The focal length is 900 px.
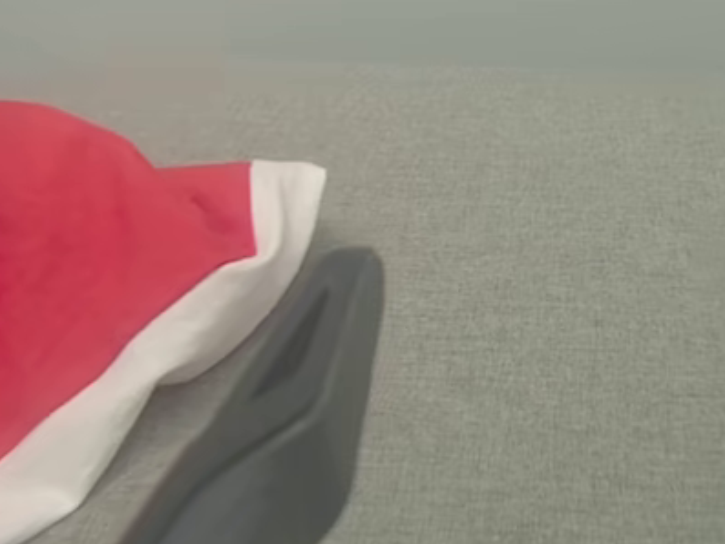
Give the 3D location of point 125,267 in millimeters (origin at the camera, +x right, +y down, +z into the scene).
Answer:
(-59, -1, 252)

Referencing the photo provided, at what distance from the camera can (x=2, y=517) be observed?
0.779 feet

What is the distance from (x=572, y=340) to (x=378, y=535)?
7.9 cm

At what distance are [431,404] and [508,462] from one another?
0.029 m

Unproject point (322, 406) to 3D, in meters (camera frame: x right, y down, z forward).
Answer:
(-0.003, 0.012, 0.085)

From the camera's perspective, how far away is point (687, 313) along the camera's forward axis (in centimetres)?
25.9

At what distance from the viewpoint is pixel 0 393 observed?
251mm

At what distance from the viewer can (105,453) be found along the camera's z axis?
0.244 metres

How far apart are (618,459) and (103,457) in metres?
0.127

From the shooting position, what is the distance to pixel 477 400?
246mm

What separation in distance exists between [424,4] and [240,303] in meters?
0.512

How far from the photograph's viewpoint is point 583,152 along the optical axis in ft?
1.128

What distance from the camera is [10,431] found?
0.248 meters

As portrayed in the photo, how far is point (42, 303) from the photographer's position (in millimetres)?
253

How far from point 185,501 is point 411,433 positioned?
0.547 feet

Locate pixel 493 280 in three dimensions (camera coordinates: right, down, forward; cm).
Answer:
(4.1, 0.3, 28.2)

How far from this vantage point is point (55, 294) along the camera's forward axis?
0.253 meters

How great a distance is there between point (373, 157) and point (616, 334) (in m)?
0.137
